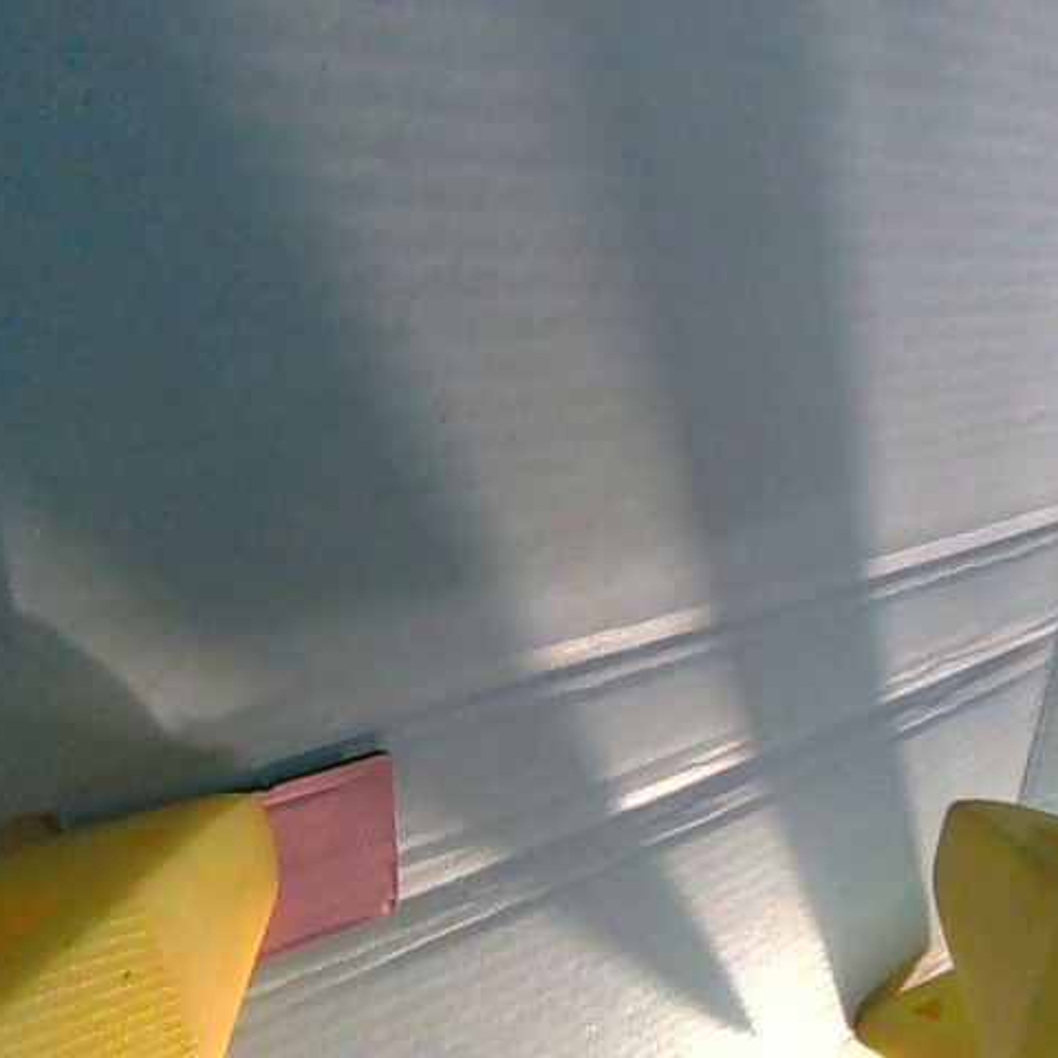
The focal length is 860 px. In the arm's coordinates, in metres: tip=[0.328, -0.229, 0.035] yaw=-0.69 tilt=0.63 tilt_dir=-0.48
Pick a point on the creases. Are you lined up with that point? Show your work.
Creases: pixel (763, 640)
Spot straight below the gripper: (493, 741)
Error right in the picture ~ 0.048 m
Error up in the picture ~ 0.000 m
Picture right, in the arm's axes = (cos(yaw), sin(yaw)) = (cos(-0.69), sin(-0.69)) = (0.771, -0.637)
Picture up, in the arm's axes = (-sin(yaw), cos(yaw)) = (0.637, 0.771)
Move = error right * picture right + error up * picture up = 0.048 * (0.771, -0.637) + 0.000 * (0.637, 0.771) = (0.037, -0.031) m
Goal = tip + move = (0.328, -0.229) + (0.037, -0.031) = (0.365, -0.260) m
Length of the move = sqrt(0.037**2 + (-0.031)**2) = 0.048 m
Lined up (within 0.02 m)? 0.048 >= 0.02, so no
